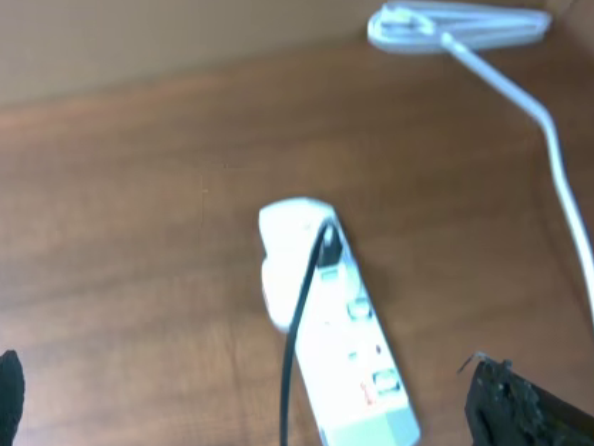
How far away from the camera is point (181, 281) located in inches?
14.95

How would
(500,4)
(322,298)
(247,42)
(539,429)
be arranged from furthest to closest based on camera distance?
1. (500,4)
2. (247,42)
3. (322,298)
4. (539,429)

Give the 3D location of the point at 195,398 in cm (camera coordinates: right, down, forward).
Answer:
(-7.5, 12.9, 33.7)

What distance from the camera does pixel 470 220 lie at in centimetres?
43.3

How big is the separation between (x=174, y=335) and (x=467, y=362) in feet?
0.742

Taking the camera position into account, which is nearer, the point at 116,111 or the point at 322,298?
the point at 322,298

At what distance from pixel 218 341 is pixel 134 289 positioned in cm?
8.3

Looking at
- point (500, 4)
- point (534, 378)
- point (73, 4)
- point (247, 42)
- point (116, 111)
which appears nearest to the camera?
point (534, 378)

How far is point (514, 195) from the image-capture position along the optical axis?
45.1 cm

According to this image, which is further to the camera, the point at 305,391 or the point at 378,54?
the point at 378,54

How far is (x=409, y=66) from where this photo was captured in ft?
1.724

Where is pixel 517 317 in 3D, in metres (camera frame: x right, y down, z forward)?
(0.175, 0.075, 0.391)

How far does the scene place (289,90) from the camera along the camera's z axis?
494 millimetres

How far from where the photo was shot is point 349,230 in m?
0.418

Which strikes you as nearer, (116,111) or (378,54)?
(116,111)

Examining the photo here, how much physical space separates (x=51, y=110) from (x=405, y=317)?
40.2 cm

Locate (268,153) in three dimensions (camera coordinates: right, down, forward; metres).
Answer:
(-0.029, -0.068, 0.452)

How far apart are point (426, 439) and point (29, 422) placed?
0.935ft

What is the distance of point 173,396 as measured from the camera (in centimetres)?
33.6

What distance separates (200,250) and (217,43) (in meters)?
0.237

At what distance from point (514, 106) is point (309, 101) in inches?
8.45

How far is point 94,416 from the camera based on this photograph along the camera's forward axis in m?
0.324

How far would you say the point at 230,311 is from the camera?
37.1 cm
